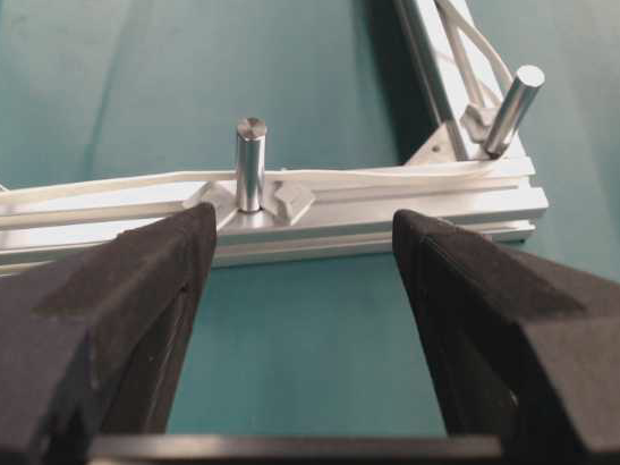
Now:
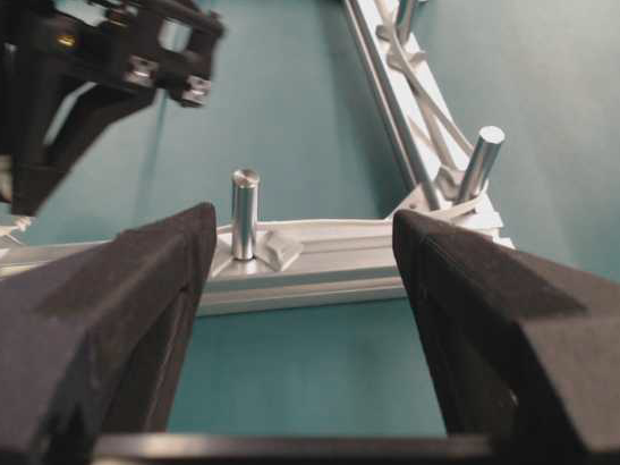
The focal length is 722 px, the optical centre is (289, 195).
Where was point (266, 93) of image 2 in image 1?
[276, 8]
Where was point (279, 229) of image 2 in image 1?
[288, 179]
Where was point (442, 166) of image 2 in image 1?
[470, 103]
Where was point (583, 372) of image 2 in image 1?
on the gripper
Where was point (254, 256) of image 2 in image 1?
[261, 208]
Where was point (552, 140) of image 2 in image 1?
[590, 66]
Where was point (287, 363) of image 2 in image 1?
[295, 322]
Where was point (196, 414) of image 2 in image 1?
[198, 378]
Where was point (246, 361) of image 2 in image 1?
[252, 319]
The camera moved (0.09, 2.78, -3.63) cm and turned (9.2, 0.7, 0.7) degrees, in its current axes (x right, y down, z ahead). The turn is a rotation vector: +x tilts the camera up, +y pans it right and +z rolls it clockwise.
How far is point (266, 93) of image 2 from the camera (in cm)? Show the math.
Same point in image 1: (276, 8)
Lens distortion: small
Corrected for the turn = (276, 8) rotated by (-9.2, -0.7, -0.7) degrees = (266, 128)
Parallax in y = 128 − 93 = 35 px
Pixels from centre = 128 − 195 = -67 px
Depth = (focal length × move down − pixels from centre × move ahead) / parallax = (722 × 2.78 − (-67) × (-3.63)) / 35 = (2007.16 − 243.21) / 35 = 1763.95 / 35 = 50.4 cm
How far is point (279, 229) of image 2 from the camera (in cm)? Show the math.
Same point in image 1: (288, 179)
Lens distortion: small
Corrected for the turn = (288, 179) rotated by (-9.2, -0.7, -0.7) degrees = (280, 296)
Parallax in y = 296 − 229 = 67 px
Pixels from centre = 296 − 195 = 101 px
Depth = (focal length × move down − pixels from centre × move ahead) / parallax = (722 × 2.78 − 101 × (-3.63)) / 67 = (2007.16 − (-366.63)) / 67 = 2373.79 / 67 = 35.4 cm
